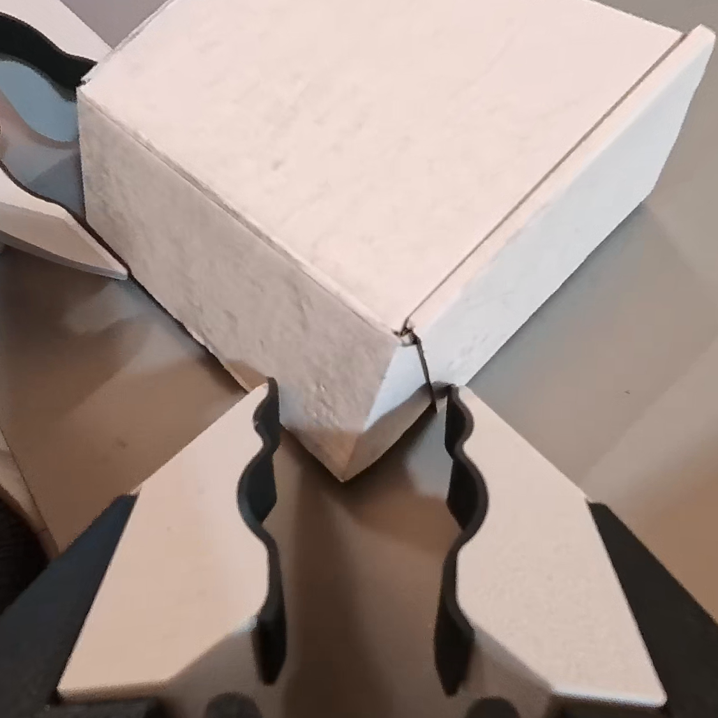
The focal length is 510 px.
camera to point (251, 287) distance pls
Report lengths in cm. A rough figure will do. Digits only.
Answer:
15
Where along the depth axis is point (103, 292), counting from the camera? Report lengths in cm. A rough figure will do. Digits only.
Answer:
22
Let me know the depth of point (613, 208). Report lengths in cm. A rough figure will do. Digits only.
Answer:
16
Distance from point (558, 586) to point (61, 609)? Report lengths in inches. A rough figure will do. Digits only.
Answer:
3
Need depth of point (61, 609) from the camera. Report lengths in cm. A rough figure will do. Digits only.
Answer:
7
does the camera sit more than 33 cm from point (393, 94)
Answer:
no
